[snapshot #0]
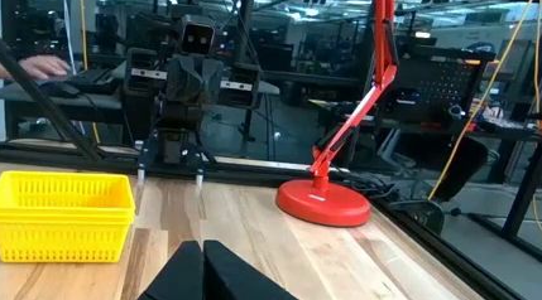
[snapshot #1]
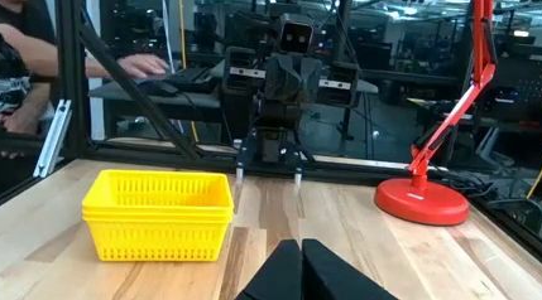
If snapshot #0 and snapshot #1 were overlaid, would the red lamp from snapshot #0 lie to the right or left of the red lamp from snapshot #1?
Left
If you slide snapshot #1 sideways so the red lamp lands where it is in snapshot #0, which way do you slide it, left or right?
Left
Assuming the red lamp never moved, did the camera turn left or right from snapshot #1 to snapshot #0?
Right
